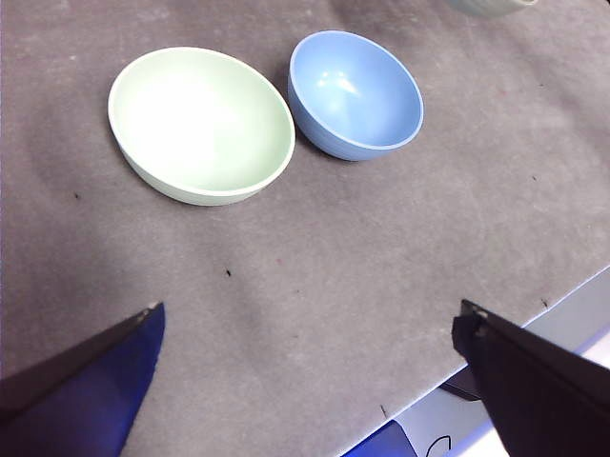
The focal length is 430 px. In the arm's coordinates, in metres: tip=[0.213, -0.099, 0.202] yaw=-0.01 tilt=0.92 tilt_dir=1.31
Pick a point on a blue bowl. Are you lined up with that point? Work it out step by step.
Blue bowl: pixel (356, 104)
Spot straight below the gripper: (222, 405)
Gap right in the picture ≈ 0.108 m
Gap up in the picture ≈ 0.298 m
Picture right, in the arm's axes = (cos(yaw), sin(yaw)) = (cos(-0.01), sin(-0.01)) = (1.000, -0.010)
Picture up, in the arm's axes = (-sin(yaw), cos(yaw)) = (0.010, 1.000)
Move = gap right · picture right + gap up · picture up = 0.108 · (1.000, -0.010) + 0.298 · (0.010, 1.000) = (0.111, 0.297) m
New position = tip + move = (0.213, -0.099) + (0.111, 0.297) = (0.324, 0.198) m
Length of the move = √(0.111² + 0.297²) = 0.317 m
Lined up (within 0.02 m)? 0.317 ≥ 0.02, so no
